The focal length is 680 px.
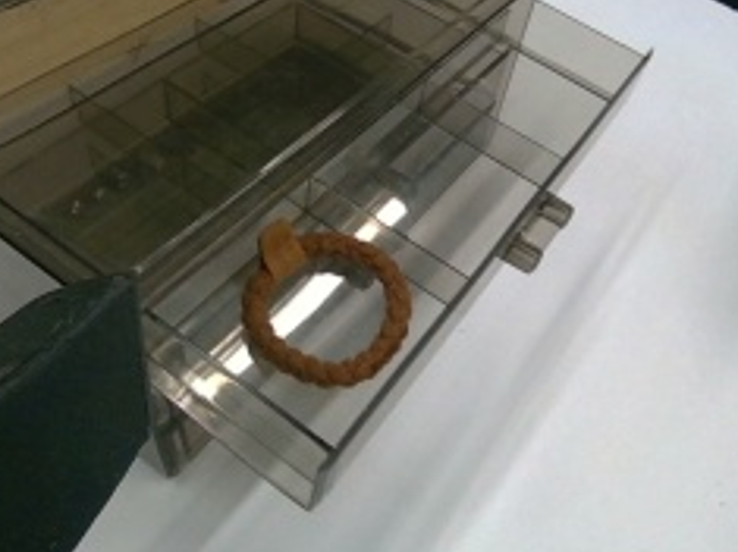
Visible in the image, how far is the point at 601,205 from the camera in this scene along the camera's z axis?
35.9 cm

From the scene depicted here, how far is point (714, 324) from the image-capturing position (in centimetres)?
32.0

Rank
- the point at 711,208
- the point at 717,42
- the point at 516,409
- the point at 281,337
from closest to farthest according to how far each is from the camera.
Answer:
the point at 281,337
the point at 516,409
the point at 711,208
the point at 717,42

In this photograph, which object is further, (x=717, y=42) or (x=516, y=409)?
(x=717, y=42)

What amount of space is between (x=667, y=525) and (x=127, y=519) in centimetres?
20.1

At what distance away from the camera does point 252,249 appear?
0.22 meters

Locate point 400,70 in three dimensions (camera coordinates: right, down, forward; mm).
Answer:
(11, -72, 236)

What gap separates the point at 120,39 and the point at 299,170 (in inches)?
5.12

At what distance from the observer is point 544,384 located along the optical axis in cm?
29.2

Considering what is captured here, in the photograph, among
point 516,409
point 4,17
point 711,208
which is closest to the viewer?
point 4,17

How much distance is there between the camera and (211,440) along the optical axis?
0.865ft

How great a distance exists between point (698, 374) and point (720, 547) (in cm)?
7.7

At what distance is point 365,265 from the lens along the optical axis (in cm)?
22.2

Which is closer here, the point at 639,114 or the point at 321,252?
the point at 321,252

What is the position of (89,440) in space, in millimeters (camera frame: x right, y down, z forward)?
(-30, 18, 77)

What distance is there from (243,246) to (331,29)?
12.0cm

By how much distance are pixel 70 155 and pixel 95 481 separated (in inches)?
6.54

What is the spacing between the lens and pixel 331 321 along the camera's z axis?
0.22 metres

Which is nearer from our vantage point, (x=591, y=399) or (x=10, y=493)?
(x=10, y=493)

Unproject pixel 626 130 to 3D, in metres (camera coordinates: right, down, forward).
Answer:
(0.155, -0.088, 0.398)

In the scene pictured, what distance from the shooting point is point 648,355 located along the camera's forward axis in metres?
0.31

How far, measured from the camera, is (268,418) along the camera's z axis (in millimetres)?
169

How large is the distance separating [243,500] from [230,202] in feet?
0.38
